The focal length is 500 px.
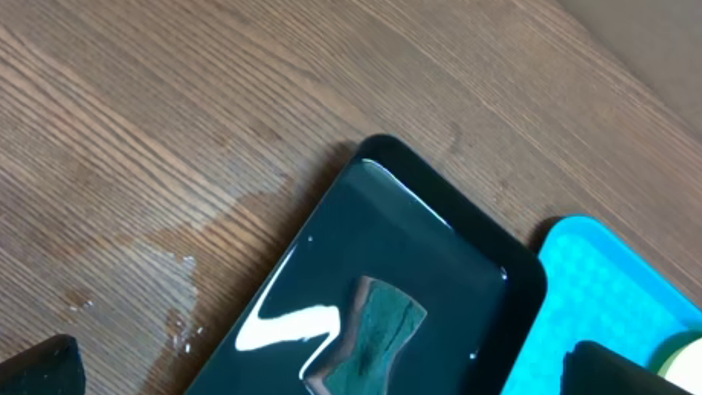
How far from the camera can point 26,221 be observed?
0.960 ft

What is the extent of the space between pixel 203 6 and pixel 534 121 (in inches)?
12.25

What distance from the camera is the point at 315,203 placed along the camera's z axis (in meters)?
0.371

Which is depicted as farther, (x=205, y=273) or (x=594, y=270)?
(x=594, y=270)

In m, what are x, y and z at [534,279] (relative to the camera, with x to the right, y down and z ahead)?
(0.143, 0.064, 0.395)

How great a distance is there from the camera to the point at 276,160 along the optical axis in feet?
1.197

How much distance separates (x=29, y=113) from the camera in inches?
11.98

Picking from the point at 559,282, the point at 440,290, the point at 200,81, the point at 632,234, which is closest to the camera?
the point at 200,81

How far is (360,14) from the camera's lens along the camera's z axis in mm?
420

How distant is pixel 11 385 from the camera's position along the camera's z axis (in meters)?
0.071

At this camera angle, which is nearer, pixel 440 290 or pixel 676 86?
pixel 440 290

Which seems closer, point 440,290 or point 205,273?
point 205,273

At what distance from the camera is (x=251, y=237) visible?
347 mm

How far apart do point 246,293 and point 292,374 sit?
63 millimetres

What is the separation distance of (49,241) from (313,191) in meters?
0.178

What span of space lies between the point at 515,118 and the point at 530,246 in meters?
0.118

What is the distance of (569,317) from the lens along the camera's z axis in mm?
439

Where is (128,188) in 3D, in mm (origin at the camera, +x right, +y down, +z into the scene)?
(-147, -6, 320)

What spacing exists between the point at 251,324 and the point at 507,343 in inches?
7.58

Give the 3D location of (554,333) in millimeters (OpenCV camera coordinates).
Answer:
(172, 115, 430)

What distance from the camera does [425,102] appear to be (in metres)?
0.427

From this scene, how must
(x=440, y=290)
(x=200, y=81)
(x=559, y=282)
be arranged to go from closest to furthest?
(x=200, y=81) < (x=440, y=290) < (x=559, y=282)

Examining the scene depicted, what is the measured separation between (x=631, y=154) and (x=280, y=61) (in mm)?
369
